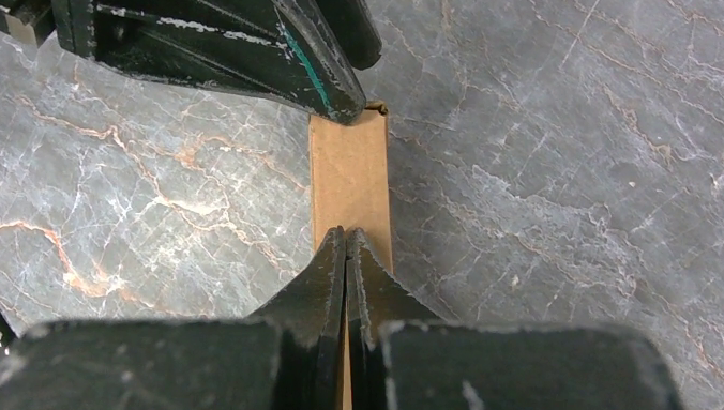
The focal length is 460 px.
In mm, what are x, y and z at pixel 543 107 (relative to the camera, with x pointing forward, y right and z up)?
(232, 91, 49)

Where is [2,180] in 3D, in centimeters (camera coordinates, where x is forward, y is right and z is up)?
(25.3, -20.2, 1.4)

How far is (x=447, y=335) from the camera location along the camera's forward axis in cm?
3.4

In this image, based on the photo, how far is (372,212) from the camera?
0.509 ft

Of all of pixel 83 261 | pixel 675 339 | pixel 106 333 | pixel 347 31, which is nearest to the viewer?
pixel 106 333

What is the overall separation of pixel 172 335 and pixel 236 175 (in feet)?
0.71

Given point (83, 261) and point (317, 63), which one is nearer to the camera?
point (317, 63)

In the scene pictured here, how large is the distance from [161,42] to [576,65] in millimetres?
196

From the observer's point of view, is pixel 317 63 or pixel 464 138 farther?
pixel 464 138

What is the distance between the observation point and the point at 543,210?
9.06 inches

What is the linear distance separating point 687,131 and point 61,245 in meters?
0.33

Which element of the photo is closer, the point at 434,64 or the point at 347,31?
the point at 347,31

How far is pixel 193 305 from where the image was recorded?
0.24 m

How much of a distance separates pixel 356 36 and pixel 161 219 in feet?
0.50

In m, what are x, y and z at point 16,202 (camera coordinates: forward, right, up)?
(0.251, -0.192, 0.001)

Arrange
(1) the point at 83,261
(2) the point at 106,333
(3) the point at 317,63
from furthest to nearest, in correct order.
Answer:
(1) the point at 83,261
(3) the point at 317,63
(2) the point at 106,333

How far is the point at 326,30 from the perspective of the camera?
0.13 meters

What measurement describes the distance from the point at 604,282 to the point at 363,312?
0.615ft

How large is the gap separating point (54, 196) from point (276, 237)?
128 millimetres

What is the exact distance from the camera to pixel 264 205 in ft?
0.79

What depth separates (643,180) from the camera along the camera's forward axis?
227mm

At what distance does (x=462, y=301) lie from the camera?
0.760 ft

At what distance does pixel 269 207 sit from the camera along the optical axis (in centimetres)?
24.0
